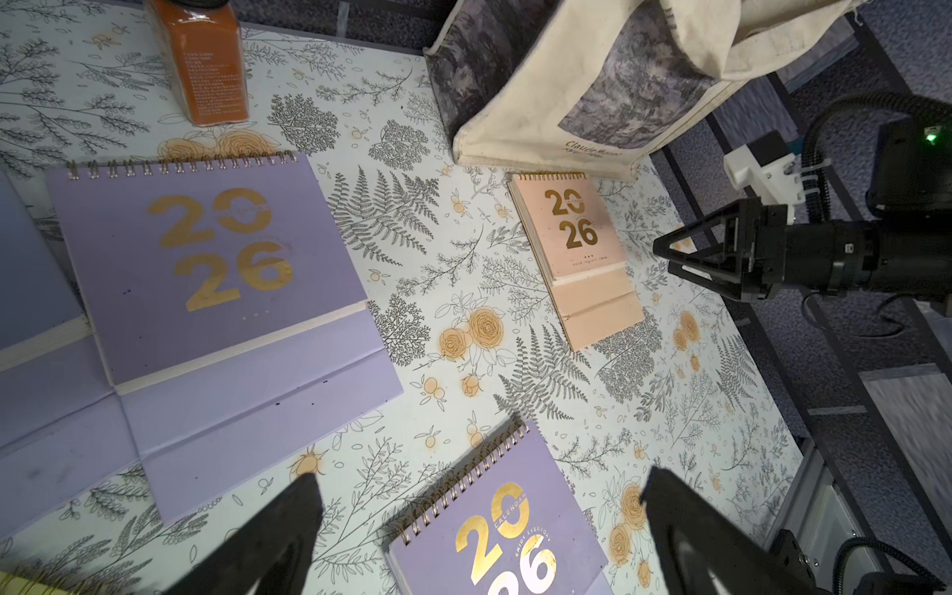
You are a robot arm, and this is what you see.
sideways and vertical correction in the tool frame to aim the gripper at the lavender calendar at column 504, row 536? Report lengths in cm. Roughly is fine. right by 2; down by 20
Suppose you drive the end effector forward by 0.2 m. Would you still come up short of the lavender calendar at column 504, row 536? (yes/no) no
